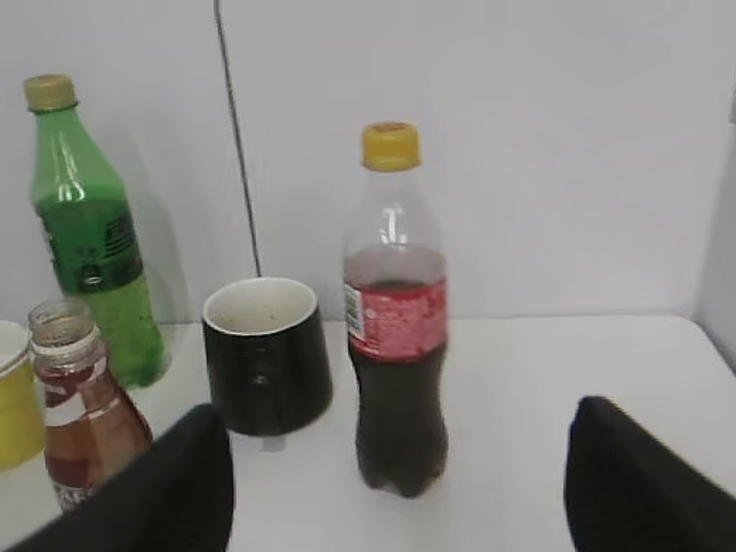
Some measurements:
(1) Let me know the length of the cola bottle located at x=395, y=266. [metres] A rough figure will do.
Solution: 0.22 m.
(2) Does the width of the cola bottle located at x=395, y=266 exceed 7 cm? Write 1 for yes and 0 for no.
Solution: 0
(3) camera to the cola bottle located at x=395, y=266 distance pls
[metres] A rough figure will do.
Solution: 0.36 m.
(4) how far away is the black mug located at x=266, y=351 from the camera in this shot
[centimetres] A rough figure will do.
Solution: 46 cm.
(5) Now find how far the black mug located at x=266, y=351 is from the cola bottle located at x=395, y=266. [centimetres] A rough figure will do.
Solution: 14 cm.
